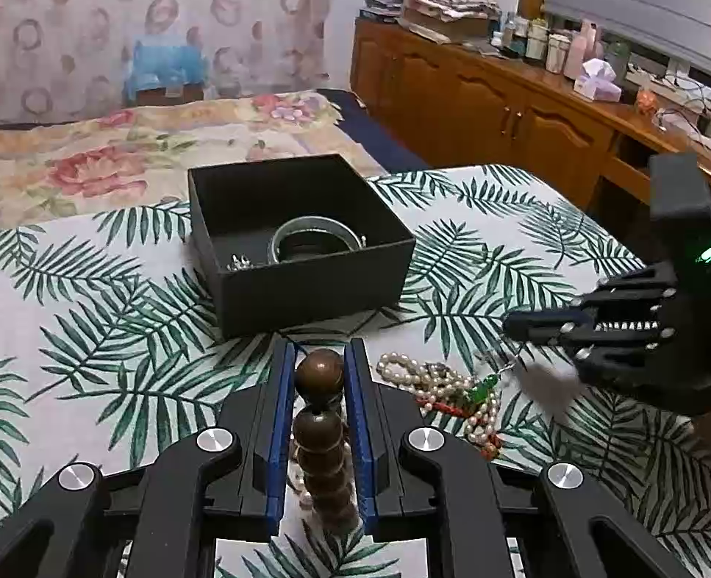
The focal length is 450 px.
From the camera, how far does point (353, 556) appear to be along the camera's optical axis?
0.618 ft

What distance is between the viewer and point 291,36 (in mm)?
1924

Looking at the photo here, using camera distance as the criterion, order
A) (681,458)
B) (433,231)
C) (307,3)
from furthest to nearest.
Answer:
(307,3)
(433,231)
(681,458)

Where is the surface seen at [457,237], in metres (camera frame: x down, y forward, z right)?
(-0.045, 0.402, 0.093)

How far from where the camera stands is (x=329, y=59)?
7.031 feet

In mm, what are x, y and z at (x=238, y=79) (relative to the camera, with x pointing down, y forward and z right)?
(-998, 1953, -554)

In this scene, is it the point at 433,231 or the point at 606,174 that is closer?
the point at 433,231

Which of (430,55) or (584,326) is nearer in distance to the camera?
(584,326)

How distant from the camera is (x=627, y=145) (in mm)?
1127

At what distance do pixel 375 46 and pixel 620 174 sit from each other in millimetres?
1394

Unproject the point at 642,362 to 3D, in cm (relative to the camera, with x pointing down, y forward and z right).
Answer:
(4.2, 20.2, 15.1)

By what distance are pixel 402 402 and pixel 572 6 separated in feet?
6.725

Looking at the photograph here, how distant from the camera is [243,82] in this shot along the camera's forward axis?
196.6 centimetres

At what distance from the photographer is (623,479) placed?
0.230 metres

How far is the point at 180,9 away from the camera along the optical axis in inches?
64.22

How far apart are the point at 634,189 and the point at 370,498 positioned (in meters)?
1.346

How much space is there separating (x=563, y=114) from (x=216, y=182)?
129.3 cm

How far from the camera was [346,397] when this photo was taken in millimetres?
107

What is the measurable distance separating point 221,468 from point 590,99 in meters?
1.504

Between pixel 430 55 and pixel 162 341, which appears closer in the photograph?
pixel 162 341

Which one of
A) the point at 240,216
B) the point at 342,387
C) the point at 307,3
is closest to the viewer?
the point at 342,387

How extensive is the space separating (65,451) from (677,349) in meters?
0.322

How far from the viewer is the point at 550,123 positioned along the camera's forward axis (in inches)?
51.29
